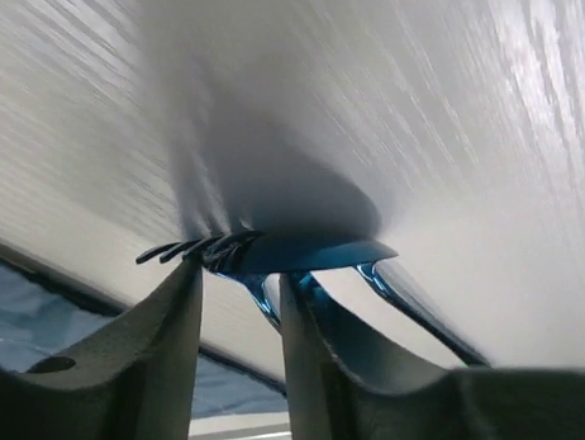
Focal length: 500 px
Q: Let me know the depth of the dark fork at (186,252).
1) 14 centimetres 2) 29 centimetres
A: 1)
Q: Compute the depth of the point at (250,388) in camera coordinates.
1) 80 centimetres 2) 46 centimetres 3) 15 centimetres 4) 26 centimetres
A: 4)
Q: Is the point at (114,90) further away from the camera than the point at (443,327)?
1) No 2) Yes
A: 1)
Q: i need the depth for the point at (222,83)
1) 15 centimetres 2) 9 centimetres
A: 2)
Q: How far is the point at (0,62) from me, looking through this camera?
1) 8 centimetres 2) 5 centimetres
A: 1)
